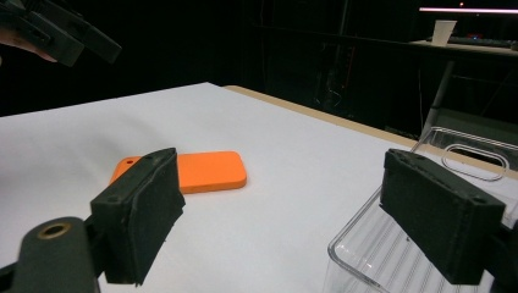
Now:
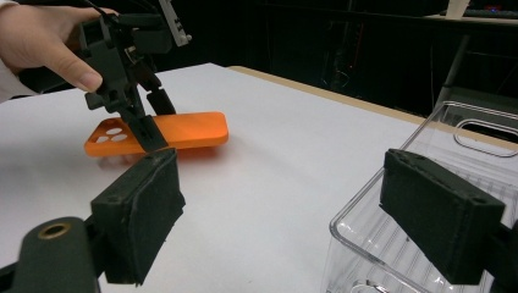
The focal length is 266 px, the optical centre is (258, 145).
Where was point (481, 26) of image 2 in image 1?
[465, 53]
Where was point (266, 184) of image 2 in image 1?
[264, 205]
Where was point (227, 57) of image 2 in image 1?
[223, 77]
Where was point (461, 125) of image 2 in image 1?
[448, 149]
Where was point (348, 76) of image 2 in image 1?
[340, 96]
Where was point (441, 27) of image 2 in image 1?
[428, 53]
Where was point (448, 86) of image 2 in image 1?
[436, 107]
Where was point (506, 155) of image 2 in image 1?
[491, 179]
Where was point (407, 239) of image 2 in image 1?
[400, 260]
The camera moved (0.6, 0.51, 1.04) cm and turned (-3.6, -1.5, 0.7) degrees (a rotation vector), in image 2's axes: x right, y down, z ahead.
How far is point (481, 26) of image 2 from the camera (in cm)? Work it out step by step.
Same point in image 1: (465, 53)
Lens distortion: small
Without the rotation = (465, 53) rotated by (3.6, 1.5, -0.7) degrees = (481, 29)
Shift in y = 29 - 26 = 3 px, too small to triangulate
Estimated depth ~ 83.8 cm
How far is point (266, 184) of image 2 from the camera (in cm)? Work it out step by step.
Same point in image 1: (264, 205)
Lens distortion: small
Without the rotation = (264, 205) rotated by (3.6, 1.5, -0.7) degrees = (271, 188)
Shift in x = 271 - 266 = 5 px, too small to triangulate
Estimated depth ~ 27.9 cm
